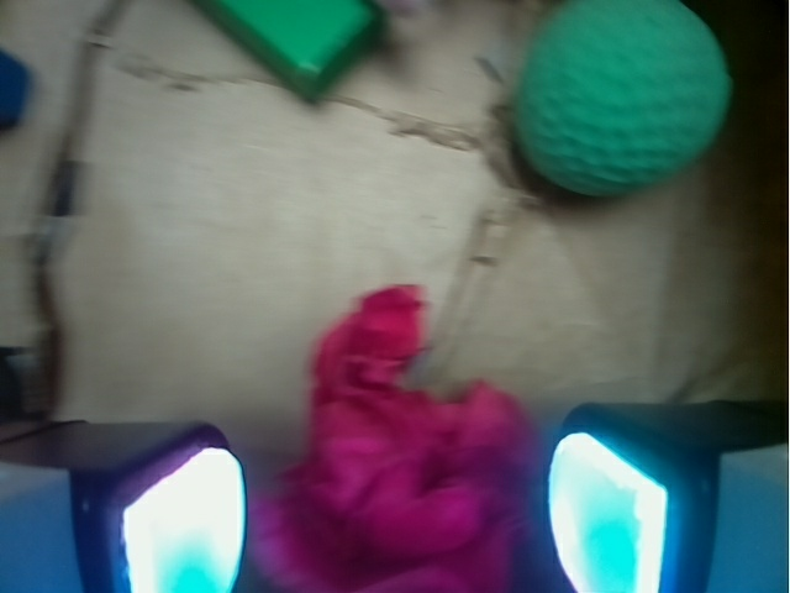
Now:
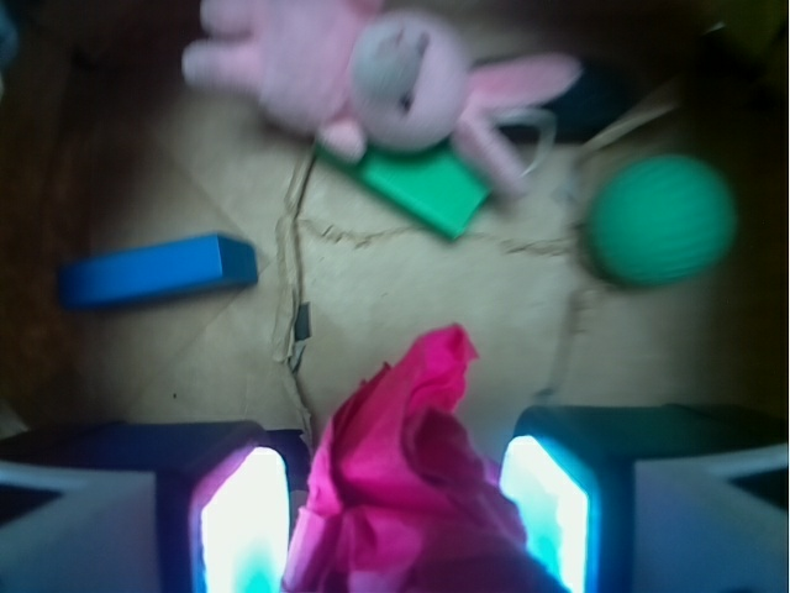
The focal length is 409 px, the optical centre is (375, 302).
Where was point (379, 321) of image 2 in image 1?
[188, 207]
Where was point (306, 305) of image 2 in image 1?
[83, 165]
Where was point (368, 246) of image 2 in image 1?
[188, 93]
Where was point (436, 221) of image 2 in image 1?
[277, 46]
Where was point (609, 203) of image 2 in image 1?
[541, 41]
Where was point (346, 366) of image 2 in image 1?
[128, 267]
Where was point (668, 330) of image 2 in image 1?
[609, 285]
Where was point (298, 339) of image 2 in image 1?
[64, 216]
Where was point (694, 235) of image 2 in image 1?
[669, 88]
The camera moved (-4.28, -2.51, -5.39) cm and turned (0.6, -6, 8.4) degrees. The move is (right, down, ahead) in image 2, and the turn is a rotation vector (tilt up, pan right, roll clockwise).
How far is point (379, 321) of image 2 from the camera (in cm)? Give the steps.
In image 1: (188, 207)
Lens distortion: small
With the camera's turn undone = (188, 207) rotated by (-0.6, 6, -8.4) degrees = (227, 239)
Disparity in x = 227 - 379 = -152 px
Pixels from centre = 227 - 375 = -148 px
Depth = (focal length * move right - pixels from centre * move ahead) / disparity = (409 * (-4.28) - (-148) * (-5.39)) / (-152) = (-1750.52 - 797.72) / (-152) = -2548.24 / (-152) = 16.8 cm
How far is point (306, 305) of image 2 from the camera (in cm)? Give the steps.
In image 1: (83, 165)
Lens distortion: too large to triangulate
Depth ~ 16.5 cm
